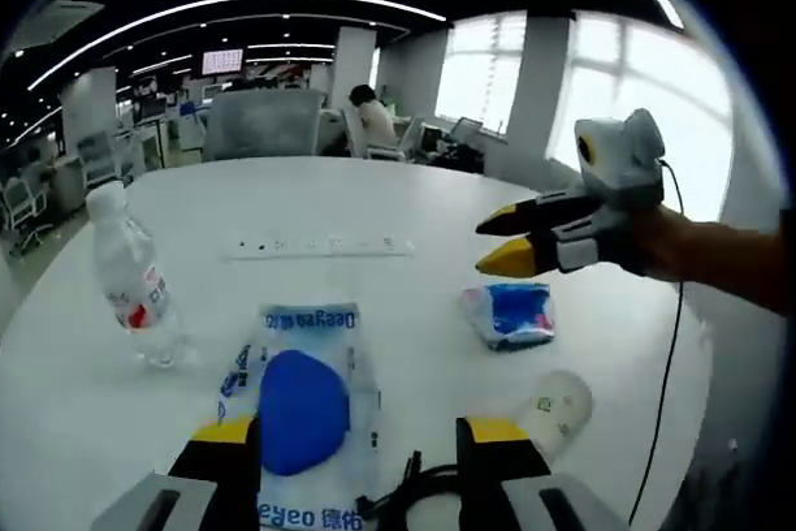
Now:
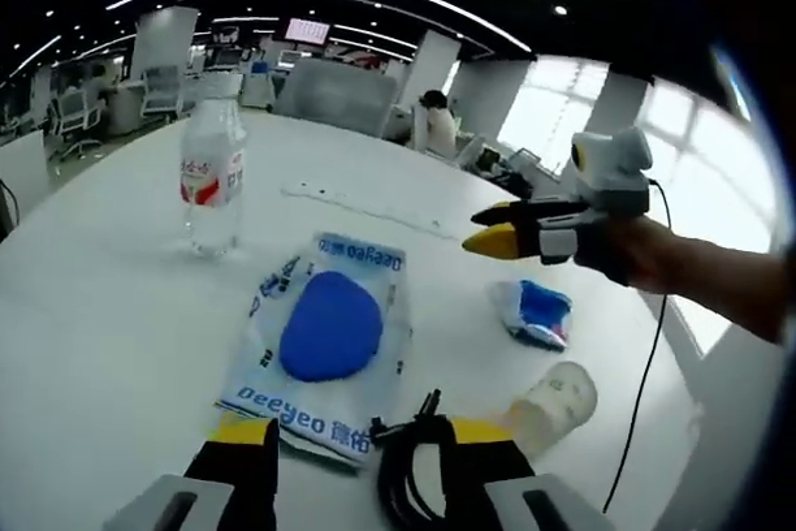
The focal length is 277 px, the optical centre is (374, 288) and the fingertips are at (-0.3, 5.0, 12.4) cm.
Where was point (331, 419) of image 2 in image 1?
[320, 508]
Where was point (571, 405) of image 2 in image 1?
[564, 420]
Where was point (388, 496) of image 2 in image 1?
out of view
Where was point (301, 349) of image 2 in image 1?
[276, 445]
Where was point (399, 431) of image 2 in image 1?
[387, 501]
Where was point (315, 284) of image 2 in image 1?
[272, 370]
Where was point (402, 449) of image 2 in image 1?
[396, 510]
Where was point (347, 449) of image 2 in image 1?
out of view
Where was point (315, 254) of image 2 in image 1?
[265, 335]
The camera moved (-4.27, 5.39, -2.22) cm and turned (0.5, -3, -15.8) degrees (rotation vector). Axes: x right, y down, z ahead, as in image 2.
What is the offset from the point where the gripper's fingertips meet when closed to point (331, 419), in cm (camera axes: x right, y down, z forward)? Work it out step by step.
Same point in image 1: (320, 508)
Lens distortion: too large to triangulate
Depth by eye ~ 17.8 cm
Right of the camera ~ -3.0 cm
Down from the camera ~ 9.2 cm
From the fingertips = (right, down, depth) - fingertips = (-3.0, 9.2, 17.8) - (-0.3, 5.0, 12.4) = (-2.7, 4.2, 5.4) cm
If I closed now, would that point be between the fingertips? no
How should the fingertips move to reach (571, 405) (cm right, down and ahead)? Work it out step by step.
Same point in image 1: (564, 420)
Lens distortion: too large to triangulate
Depth by eye ~ 18.0 cm
Right of the camera ~ 17.3 cm
Down from the camera ~ 10.2 cm
From the fingertips = (right, down, depth) - fingertips = (17.3, 10.2, 18.0) - (-0.3, 5.0, 12.4) = (17.6, 5.2, 5.6) cm
If I closed now, would that point be between the fingertips? no
